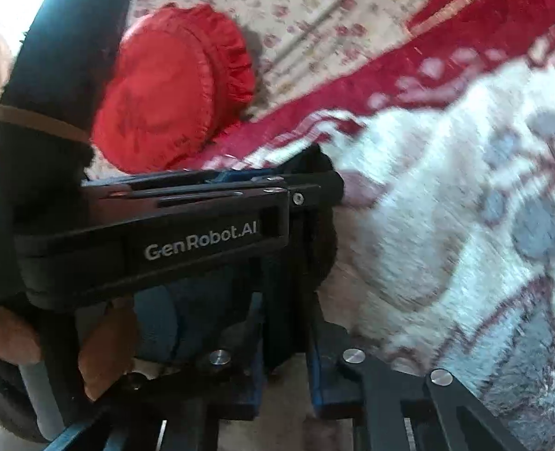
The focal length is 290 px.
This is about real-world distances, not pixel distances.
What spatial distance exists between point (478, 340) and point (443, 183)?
8.1 cm

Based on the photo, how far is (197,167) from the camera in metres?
0.359

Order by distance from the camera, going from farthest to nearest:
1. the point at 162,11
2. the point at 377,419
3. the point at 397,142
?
the point at 162,11 > the point at 397,142 > the point at 377,419

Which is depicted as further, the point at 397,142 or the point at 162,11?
the point at 162,11

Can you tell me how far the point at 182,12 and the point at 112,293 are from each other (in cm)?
51.1

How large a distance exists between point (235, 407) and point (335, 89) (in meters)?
0.272

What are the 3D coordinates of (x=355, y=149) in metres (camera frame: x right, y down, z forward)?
(0.053, -0.052, 0.183)

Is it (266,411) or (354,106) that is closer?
(266,411)

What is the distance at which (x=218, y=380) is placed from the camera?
7.2 cm

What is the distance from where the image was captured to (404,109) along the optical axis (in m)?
0.175

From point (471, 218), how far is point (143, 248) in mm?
134

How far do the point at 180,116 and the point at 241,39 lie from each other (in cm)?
17.1

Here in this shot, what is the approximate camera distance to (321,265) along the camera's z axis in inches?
5.49

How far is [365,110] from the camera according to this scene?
7.92 inches

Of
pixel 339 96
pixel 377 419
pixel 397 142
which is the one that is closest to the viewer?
pixel 377 419

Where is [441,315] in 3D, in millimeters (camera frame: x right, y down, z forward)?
(71, 39, 105)

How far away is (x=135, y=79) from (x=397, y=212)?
1.629ft

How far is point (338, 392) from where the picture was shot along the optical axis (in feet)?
0.226

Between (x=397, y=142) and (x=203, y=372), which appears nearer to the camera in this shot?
(x=203, y=372)

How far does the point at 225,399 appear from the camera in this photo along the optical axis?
6.5 centimetres

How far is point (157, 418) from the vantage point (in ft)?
0.206

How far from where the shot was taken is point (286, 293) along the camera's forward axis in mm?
118

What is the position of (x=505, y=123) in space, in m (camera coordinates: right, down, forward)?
(0.123, -0.056, 0.110)
